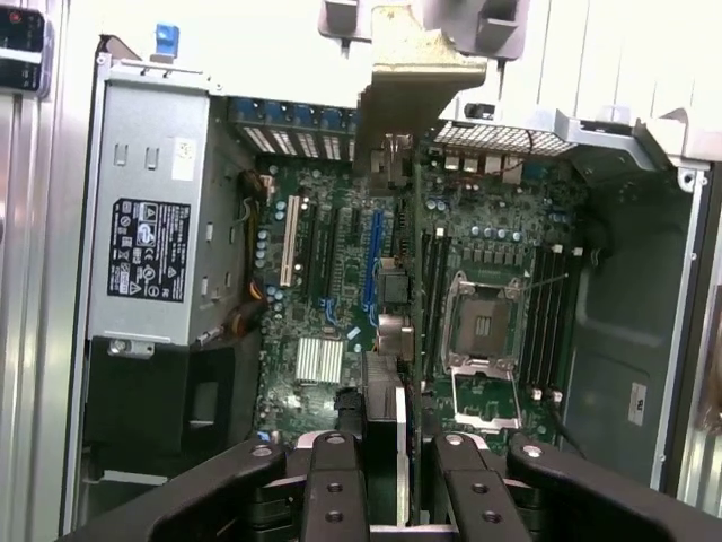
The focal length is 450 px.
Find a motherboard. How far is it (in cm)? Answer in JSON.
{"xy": [500, 243], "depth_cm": 43.8}
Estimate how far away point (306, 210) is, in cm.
42.9
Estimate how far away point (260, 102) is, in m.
0.313
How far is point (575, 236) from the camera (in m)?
0.438
